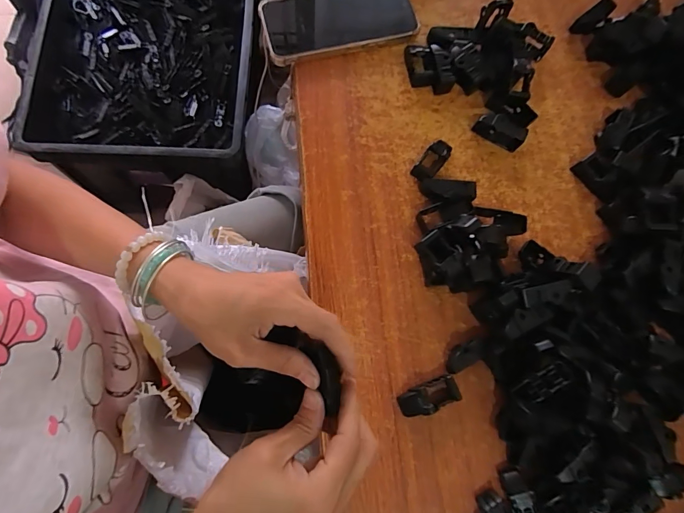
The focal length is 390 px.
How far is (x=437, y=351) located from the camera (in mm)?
358

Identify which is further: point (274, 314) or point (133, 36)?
point (133, 36)

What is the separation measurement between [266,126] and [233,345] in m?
0.656

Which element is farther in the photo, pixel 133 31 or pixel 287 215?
pixel 133 31

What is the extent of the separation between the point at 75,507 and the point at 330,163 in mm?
340

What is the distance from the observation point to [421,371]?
1.151 feet

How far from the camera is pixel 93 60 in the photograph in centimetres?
75.2

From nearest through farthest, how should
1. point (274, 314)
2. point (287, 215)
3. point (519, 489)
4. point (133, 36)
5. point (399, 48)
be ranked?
point (274, 314)
point (519, 489)
point (399, 48)
point (287, 215)
point (133, 36)

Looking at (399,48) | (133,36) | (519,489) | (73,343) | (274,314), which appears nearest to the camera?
(274,314)

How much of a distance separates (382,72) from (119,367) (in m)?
0.398

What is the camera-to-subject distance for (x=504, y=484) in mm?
329

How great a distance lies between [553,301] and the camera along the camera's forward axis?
341 millimetres

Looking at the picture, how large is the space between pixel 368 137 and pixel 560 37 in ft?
0.866

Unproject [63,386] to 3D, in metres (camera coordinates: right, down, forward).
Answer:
(-0.187, 0.087, 0.242)

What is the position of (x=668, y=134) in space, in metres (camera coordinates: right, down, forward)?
(0.322, -0.121, 0.417)

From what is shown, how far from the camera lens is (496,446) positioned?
1.120 feet

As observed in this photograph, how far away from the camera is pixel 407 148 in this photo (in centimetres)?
40.8

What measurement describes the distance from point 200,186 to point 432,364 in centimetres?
61.3

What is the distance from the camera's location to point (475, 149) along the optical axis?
0.418 m

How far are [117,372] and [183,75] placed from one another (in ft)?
2.215

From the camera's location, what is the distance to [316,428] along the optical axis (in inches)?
9.60

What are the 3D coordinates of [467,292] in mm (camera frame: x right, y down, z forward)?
(116, 34, 376)
